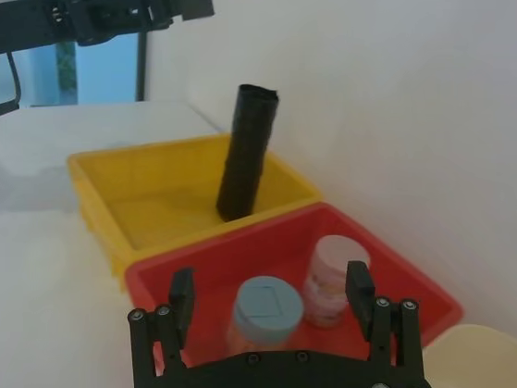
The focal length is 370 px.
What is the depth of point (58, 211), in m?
0.415
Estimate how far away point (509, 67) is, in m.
0.307
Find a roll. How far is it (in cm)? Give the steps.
Position in the image: (245, 153)
Edge pixels: (229, 151), (263, 158)
Apparent size = √((263 - 229)² + (158 - 151)²) = 35 px
Real size ≈ 3.9 cm
Distance from the camera = focal length · real size / apparent size = 370 · 3.9 / 35 = 41.2 cm
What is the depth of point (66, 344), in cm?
29.5
